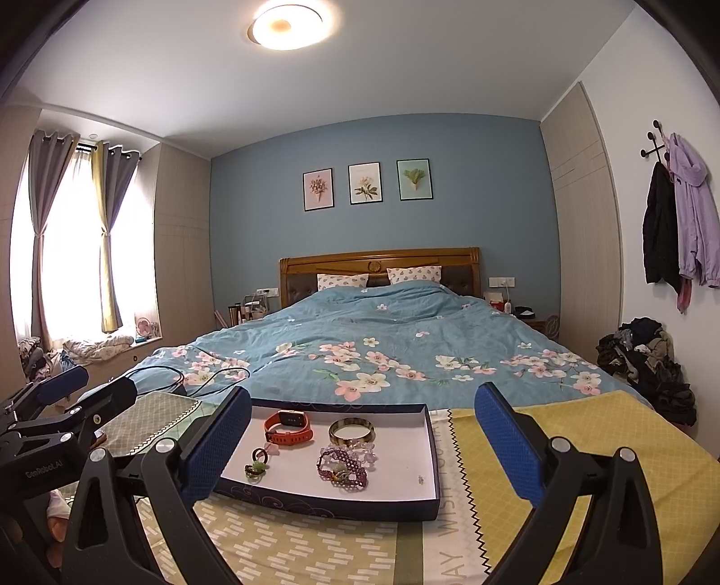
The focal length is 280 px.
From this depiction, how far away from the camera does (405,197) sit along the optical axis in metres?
2.29

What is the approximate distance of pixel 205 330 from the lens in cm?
265.2

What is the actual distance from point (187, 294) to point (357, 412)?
2685 millimetres

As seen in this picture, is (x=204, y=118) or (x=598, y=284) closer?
(x=598, y=284)

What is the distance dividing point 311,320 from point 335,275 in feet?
2.89

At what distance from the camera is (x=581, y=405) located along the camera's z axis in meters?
0.32

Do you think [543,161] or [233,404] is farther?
[543,161]

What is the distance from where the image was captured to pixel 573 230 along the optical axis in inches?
70.32

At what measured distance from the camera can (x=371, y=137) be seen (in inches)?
88.41

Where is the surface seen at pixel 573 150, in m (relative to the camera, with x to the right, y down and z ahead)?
(1.740, -1.329, 1.466)

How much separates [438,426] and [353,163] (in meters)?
2.50

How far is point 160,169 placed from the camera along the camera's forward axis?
1855 millimetres

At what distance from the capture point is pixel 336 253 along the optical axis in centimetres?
247.7

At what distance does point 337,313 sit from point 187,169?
7.753 feet

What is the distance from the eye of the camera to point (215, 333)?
4.349 feet

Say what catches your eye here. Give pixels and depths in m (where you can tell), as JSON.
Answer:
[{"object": "mottled amber bangle", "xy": [352, 432]}, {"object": "purple beaded bracelet", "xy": [341, 468]}, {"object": "pink-flowered blue duvet", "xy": [383, 350], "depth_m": 0.969}, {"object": "orange-red watch", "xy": [288, 427]}]

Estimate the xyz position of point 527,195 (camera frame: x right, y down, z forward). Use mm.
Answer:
(1529, -1070, 2060)

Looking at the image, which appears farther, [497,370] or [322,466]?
[497,370]
